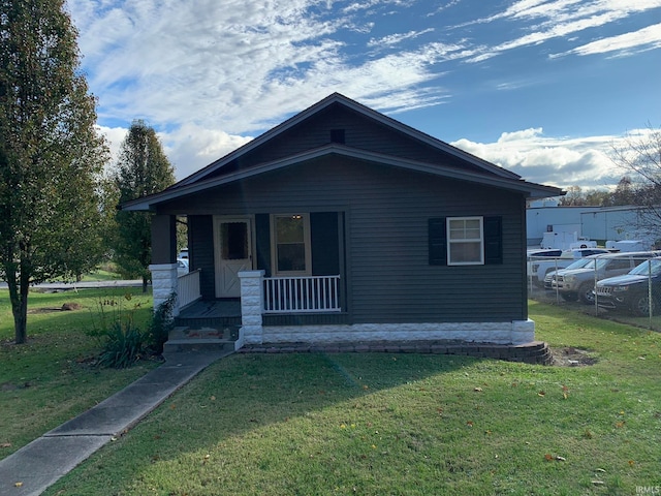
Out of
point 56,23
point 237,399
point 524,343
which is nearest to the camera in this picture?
point 237,399

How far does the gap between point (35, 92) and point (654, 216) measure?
22218 millimetres

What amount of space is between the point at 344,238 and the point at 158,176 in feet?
47.8

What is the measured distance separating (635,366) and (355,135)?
24.0 ft

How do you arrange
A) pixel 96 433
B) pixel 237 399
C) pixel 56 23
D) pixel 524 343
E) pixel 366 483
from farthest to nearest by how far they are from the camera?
pixel 56 23 > pixel 524 343 > pixel 237 399 > pixel 96 433 > pixel 366 483

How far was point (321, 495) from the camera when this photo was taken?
4.03m

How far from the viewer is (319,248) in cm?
1196

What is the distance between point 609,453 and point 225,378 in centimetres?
512

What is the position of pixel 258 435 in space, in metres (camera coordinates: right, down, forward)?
(-0.77, 2.01, 5.23)

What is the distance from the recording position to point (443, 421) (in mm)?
5484

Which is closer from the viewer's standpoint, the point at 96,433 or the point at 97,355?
the point at 96,433

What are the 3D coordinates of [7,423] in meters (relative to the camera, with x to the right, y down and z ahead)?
(-4.01, 2.18, 6.06)

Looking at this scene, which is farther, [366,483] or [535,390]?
[535,390]

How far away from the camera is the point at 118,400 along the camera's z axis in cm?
662

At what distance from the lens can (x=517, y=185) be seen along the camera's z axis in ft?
29.3

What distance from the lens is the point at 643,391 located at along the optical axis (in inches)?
261

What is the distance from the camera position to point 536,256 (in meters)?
22.8

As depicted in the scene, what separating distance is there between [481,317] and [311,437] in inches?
219

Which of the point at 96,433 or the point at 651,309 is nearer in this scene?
the point at 96,433

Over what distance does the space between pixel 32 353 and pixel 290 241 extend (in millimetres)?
6059

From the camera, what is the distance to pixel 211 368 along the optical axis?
8125mm

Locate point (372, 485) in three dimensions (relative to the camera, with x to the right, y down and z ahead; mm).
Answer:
(357, 2023, 4160)

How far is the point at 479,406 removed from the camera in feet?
19.4
